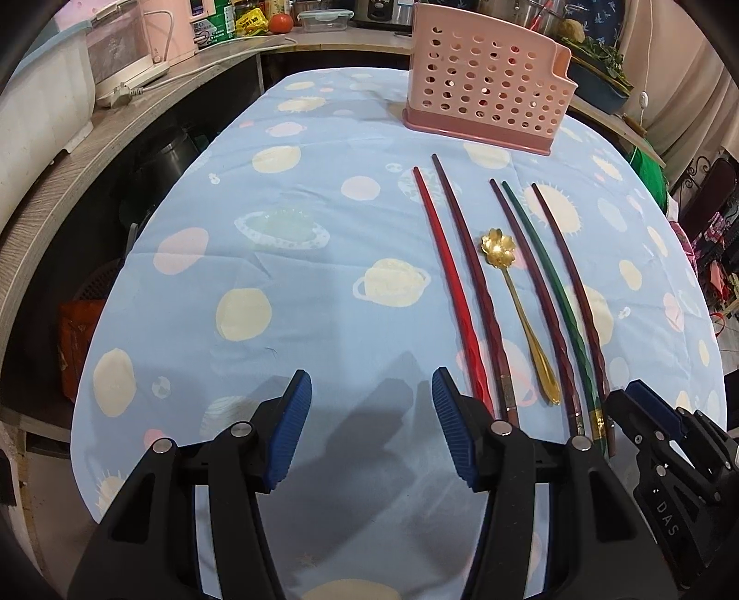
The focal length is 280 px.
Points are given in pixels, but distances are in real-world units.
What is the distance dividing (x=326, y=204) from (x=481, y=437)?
17.8 cm

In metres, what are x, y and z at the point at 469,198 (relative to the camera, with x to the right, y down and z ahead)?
(0.080, -0.081, 0.209)

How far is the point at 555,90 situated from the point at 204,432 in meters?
0.41

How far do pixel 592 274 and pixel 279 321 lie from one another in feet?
0.78

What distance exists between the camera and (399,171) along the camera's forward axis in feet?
0.72

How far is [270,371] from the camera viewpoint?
13.8 cm

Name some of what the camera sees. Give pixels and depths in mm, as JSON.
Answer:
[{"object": "table", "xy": [324, 222], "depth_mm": 188}]

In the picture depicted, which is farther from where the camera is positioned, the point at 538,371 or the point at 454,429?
the point at 538,371

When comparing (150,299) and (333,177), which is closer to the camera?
(150,299)

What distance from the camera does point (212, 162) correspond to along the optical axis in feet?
0.75

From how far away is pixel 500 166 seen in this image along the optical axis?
0.24 m

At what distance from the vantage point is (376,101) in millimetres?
302

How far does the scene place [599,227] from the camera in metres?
0.21

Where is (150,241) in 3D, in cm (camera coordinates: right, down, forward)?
(-18.1, -4.8, 17.8)

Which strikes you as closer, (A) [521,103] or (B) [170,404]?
(B) [170,404]

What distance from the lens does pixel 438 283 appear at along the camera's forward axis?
168 mm

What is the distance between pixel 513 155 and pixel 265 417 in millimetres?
315

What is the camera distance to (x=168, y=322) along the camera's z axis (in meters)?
0.15
